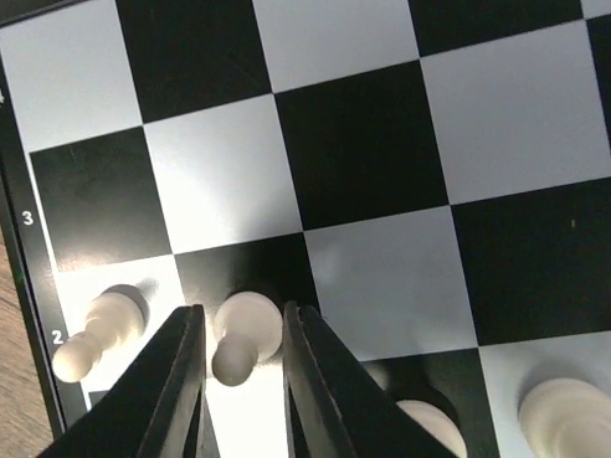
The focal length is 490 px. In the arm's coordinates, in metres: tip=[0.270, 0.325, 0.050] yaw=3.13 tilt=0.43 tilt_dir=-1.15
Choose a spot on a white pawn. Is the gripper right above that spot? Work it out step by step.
White pawn: at (246, 324)
Spot straight below the gripper: (242, 334)
Gap right in the image: about -0.001 m
Gap up in the image: about -0.001 m
Image right, in the arm's axes = (cos(yaw), sin(yaw)) = (cos(3.13), sin(3.13)) = (-1.000, 0.012)
Image up, in the arm's axes = (-sin(yaw), cos(yaw)) = (-0.012, -1.000)
Move = gap right * image right + gap up * image up = -0.001 * (-1.000, 0.012) + (-0.001) * (-0.012, -1.000) = (0.001, 0.001) m
New position = tip + move = (0.270, 0.325) + (0.001, 0.001) = (0.271, 0.326) m
Distance to move = sqrt(0.001^2 + 0.001^2) = 0.001 m
Lined up (within 0.02 m)? 0.001 < 0.02, so yes
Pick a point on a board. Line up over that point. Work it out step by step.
Board: at (334, 88)
Spot straight below the gripper: (242, 334)
Gap right in the image: about 0.017 m
Gap up in the image: about 0.049 m
Image right, in the arm's axes = (cos(yaw), sin(yaw)) = (cos(3.13), sin(3.13)) = (-1.000, 0.012)
Image up, in the arm's axes = (-sin(yaw), cos(yaw)) = (-0.012, -1.000)
Move = gap right * image right + gap up * image up = 0.017 * (-1.000, 0.012) + 0.049 * (-0.012, -1.000) = (-0.018, -0.049) m
New position = tip + move = (0.270, 0.325) + (-0.018, -0.049) = (0.252, 0.276) m
Distance to move = sqrt((-0.018)^2 + (-0.049)^2) = 0.052 m
Lined up to begin with (within 0.02 m)? 0.052 >= 0.02, so no
